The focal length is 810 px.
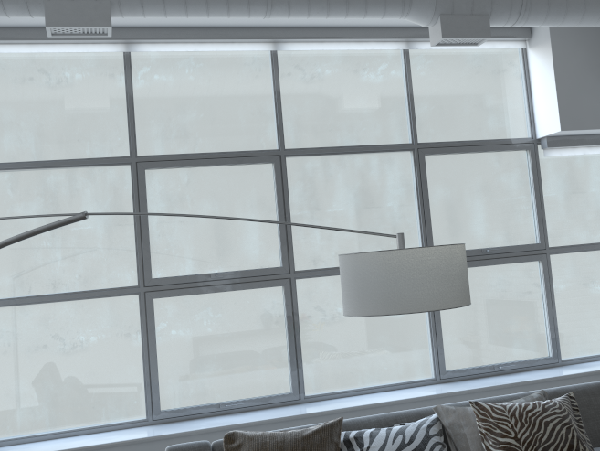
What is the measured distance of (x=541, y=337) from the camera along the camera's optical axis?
82.7 feet

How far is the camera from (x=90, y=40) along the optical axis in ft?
15.8

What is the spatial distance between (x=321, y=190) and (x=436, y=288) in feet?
67.1

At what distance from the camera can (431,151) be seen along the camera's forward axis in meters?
5.35

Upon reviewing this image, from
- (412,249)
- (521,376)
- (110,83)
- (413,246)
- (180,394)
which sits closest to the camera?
(412,249)

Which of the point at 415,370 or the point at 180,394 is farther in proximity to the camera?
the point at 415,370

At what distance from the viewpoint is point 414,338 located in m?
23.6

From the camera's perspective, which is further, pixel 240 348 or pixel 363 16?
pixel 240 348

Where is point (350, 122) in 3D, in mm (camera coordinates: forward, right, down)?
(23682, 1480, -3038)

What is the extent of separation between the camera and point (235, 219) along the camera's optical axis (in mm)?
2936

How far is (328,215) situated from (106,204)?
6.82 m

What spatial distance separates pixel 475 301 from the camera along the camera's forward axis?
976 inches

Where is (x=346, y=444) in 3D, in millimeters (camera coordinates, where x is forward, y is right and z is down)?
(3806, 218, 1008)

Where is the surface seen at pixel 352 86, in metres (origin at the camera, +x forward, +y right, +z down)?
(24.12, 1.56, -4.17)

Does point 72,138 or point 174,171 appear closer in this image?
point 72,138

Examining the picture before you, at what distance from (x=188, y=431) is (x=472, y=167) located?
2210 centimetres

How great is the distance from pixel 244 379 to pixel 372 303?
18404mm

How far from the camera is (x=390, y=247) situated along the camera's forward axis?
23.5m

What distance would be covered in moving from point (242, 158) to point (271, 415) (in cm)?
155

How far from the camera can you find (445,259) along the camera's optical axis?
2.55 m

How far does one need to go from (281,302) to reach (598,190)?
38.6 ft

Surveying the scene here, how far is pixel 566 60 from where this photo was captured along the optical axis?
5.27 m

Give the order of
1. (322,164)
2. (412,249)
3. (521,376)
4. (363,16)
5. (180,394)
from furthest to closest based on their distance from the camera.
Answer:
(322,164) → (180,394) → (521,376) → (363,16) → (412,249)
